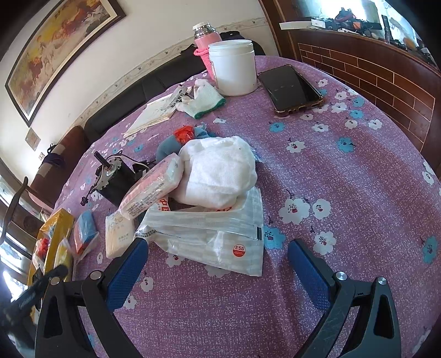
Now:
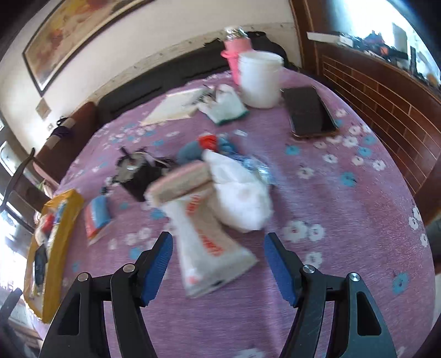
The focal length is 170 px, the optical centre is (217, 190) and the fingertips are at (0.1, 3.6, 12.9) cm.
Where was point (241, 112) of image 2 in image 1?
[218, 101]
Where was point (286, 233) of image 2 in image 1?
[285, 214]
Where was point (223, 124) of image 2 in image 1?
[202, 116]
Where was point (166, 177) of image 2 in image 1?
[144, 177]
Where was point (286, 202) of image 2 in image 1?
[279, 180]
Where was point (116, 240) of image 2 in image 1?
[102, 253]
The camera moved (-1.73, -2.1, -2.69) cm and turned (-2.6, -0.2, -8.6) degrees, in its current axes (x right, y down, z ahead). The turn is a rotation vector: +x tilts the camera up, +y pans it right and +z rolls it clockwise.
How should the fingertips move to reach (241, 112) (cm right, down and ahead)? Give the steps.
Same point in image 1: (218, 101)
Lens distortion: too large to triangulate
Depth: about 28.1 cm
Right of the camera: about 4.2 cm
Down from the camera: about -14.0 cm
From the fingertips = (right, down, depth) - fingertips = (4.2, -14.0, 28.1) - (0.1, 3.6, 12.9) = (4.1, -17.6, 15.2) cm
Between the fingers? no
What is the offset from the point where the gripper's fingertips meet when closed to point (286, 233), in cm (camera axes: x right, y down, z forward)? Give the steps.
Same point in image 1: (285, 214)
Lens distortion: too large to triangulate
Depth: about 15.7 cm
Right of the camera: about 6.9 cm
Down from the camera: about 4.4 cm
From the fingertips = (right, down, depth) - fingertips = (6.9, 4.4, 15.7) - (0.1, 3.6, 12.9) = (6.8, 0.8, 2.8) cm
Between the fingers? no
